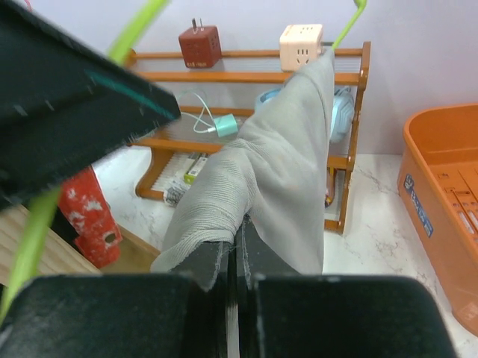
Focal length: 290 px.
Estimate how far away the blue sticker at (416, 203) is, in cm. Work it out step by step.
True span ~ 11.7 cm
Opposite edges: (406, 177), (430, 236)
Apparent span = sqrt((430 - 406)**2 + (236 - 177)**2) = 64 px
Distance from the camera = focal length * true span / apparent span = 290 * 11.7 / 64 = 53.0 cm
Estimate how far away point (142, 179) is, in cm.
73.8
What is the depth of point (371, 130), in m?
0.670
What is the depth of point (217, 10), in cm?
54.9
